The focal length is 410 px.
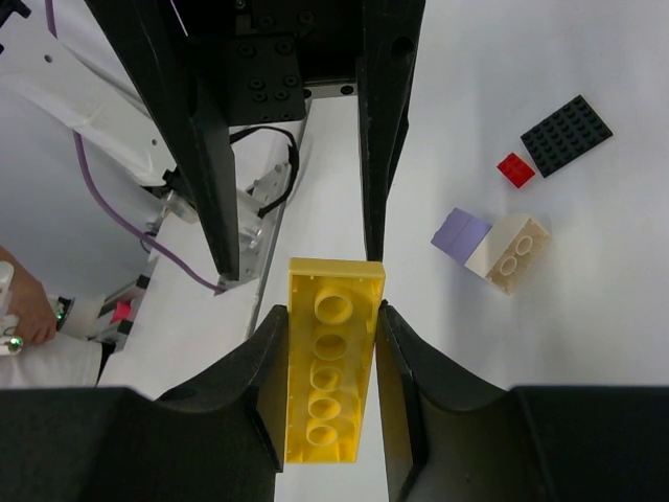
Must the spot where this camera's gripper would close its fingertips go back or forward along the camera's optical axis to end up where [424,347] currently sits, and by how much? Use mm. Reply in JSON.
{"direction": "back", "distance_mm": 47}

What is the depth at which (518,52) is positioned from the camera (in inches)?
14.36

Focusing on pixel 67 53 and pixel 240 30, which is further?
pixel 67 53

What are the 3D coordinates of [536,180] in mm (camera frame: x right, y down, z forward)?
(139, -54, 293)

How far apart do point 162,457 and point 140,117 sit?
0.488 metres

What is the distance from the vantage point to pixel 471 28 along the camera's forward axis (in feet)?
1.428

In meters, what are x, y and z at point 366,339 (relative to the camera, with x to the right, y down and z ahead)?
(0.009, 0.029, 0.145)

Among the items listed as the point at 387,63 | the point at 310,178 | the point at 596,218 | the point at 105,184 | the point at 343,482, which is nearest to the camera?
the point at 387,63

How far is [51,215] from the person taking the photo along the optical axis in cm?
120.8

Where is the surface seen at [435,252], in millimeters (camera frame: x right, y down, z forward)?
(76, -3, 336)

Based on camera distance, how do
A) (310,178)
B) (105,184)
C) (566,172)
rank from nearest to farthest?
(566,172) < (310,178) < (105,184)

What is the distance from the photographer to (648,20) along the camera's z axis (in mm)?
282

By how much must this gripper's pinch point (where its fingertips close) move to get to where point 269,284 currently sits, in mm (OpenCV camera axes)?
(-89, 15, 373)

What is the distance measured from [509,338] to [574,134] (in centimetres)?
15.0

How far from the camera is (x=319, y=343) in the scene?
146 millimetres

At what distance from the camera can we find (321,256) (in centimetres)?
47.2

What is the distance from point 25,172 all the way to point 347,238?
1.122 m

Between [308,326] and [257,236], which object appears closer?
[308,326]

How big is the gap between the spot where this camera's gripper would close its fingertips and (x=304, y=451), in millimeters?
62

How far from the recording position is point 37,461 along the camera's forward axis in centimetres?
3.0

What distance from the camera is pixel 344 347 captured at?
5.74 inches

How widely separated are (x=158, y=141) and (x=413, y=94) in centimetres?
29.6

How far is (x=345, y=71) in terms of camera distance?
0.176 metres

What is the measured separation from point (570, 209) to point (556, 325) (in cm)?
7.8

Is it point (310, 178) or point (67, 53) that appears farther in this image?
point (310, 178)

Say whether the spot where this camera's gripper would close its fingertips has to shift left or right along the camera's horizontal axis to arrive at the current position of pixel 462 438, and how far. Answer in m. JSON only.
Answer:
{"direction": "right", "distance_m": 0.017}

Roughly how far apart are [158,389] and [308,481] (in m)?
0.399
